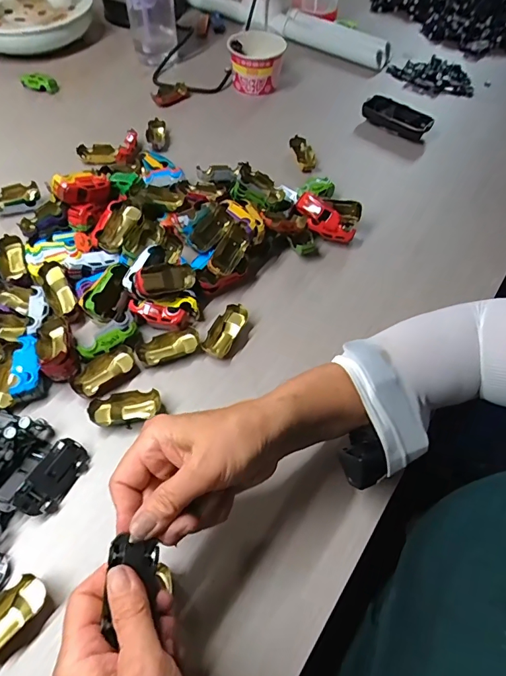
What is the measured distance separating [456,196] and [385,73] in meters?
0.222

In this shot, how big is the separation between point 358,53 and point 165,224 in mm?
448

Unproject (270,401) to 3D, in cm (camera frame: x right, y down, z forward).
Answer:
(1.2, 4.5, 29.8)

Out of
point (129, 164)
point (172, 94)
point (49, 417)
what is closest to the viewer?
point (49, 417)

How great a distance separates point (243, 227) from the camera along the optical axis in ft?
1.643

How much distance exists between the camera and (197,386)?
431 millimetres

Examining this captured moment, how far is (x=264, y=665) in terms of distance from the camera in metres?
0.305

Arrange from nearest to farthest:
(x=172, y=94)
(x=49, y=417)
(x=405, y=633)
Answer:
1. (x=405, y=633)
2. (x=49, y=417)
3. (x=172, y=94)

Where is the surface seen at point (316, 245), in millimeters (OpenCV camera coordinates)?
(81, -116, 537)

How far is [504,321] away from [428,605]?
0.228 metres

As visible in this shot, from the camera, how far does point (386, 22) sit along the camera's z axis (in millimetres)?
685

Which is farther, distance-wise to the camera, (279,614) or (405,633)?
(279,614)

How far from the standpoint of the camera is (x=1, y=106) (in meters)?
0.710

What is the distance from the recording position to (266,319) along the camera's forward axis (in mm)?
472

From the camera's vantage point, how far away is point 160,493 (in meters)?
0.272

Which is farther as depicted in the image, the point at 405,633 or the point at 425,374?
the point at 425,374

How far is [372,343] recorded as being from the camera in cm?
35.0

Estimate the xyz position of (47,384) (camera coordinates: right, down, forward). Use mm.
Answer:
(-201, 46, 416)

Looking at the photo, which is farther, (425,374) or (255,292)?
(255,292)

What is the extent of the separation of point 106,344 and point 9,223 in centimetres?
26.3

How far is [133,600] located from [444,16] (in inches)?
30.82

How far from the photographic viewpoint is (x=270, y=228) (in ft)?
1.684

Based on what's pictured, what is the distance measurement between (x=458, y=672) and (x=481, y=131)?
65.0cm
